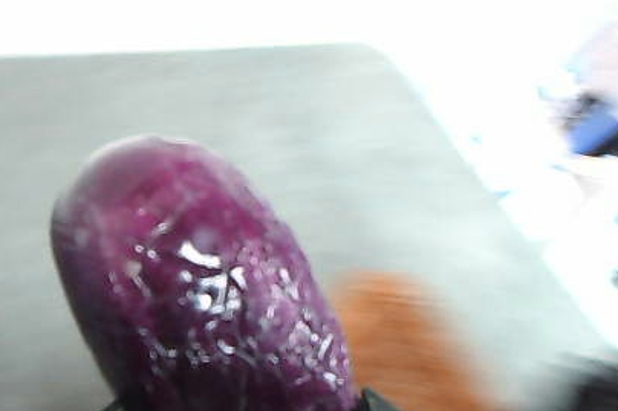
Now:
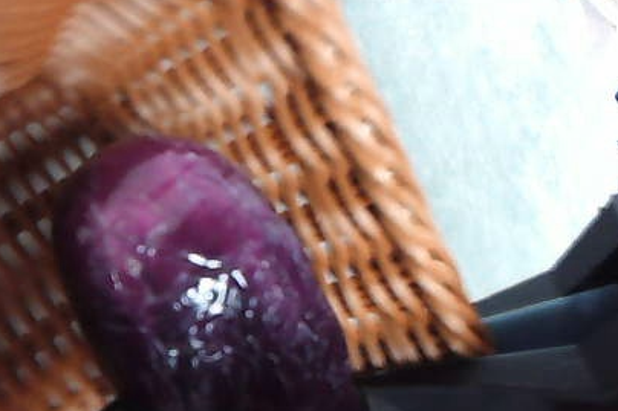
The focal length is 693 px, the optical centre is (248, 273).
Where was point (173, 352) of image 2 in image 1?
moved
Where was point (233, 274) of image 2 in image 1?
moved
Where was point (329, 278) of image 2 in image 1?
out of view
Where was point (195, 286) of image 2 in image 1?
moved
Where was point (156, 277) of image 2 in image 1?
moved
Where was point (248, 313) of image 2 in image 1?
moved
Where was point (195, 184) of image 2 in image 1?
moved
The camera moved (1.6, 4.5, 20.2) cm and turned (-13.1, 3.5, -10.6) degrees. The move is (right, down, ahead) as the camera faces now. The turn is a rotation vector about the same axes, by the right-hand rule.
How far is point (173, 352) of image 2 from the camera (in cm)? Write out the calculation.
In image 1: it moved, so can't triangulate
Depth ≈ 10.3 cm
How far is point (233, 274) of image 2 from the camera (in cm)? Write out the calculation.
In image 1: it moved, so can't triangulate
Depth ≈ 10.4 cm
